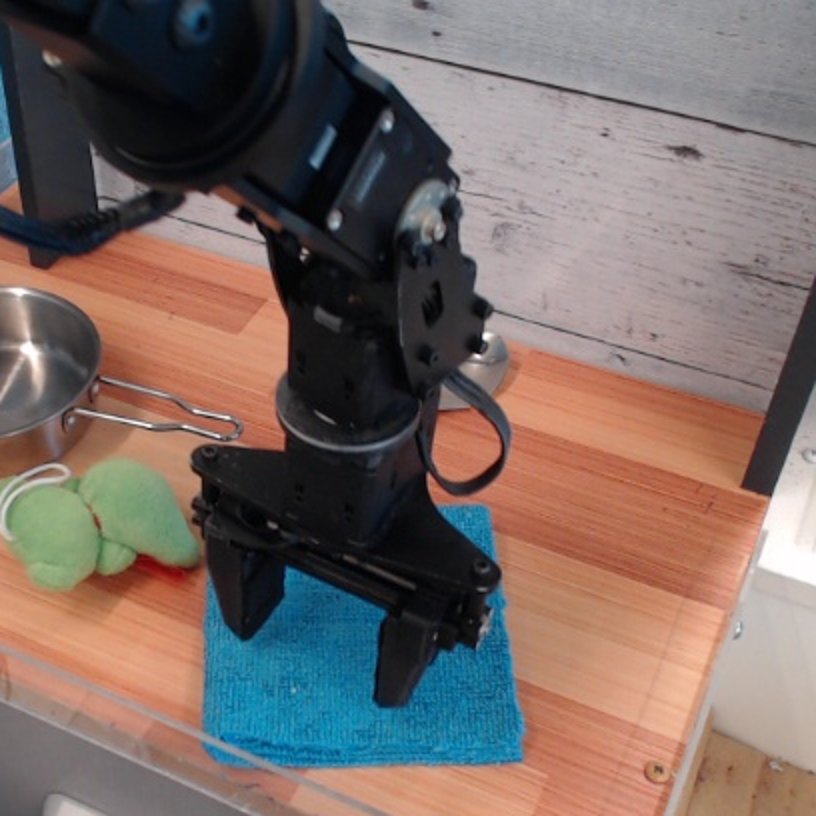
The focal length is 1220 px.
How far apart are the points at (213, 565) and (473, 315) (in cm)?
12.3
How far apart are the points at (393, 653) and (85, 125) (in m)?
0.198
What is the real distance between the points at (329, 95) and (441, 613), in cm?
16.8
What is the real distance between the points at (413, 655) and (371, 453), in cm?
7.4
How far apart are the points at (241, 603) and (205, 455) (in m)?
0.051
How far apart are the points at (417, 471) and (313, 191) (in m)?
0.137
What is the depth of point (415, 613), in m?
0.354
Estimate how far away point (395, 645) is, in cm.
36.3
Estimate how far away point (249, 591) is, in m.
0.393
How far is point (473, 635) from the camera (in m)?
0.357
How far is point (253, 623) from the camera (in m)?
0.408
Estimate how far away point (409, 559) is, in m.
0.350
